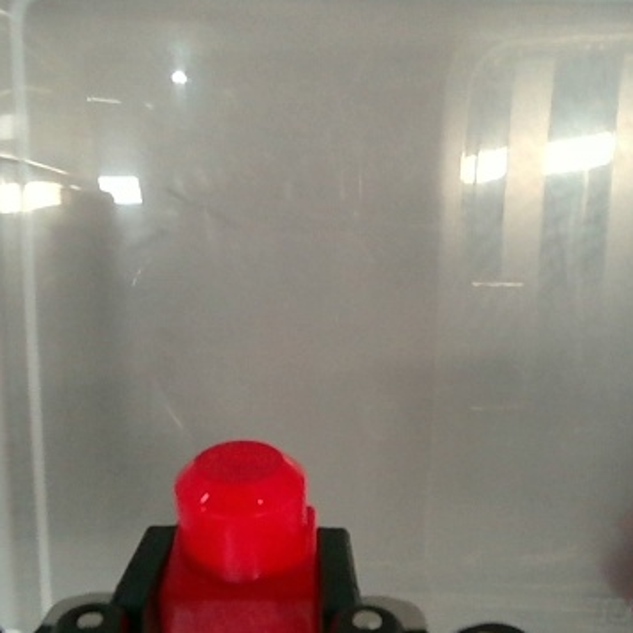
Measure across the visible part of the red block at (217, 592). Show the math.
Real size ~ 2.9 cm
Opposite edges: (162, 595), (317, 588)
Size in the image = sqrt((317 - 162)**2 + (595 - 588)**2) = 155 px
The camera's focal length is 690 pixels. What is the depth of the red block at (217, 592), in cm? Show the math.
Distance from the camera = focal length * real size / size in the image = 690 * 2.9 / 155 = 12.9 cm
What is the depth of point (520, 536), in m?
0.266
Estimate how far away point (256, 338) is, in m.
0.255
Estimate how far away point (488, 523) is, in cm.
26.6
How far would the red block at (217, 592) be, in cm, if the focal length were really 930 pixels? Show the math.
Distance from the camera = focal length * real size / size in the image = 930 * 2.9 / 155 = 17.4 cm
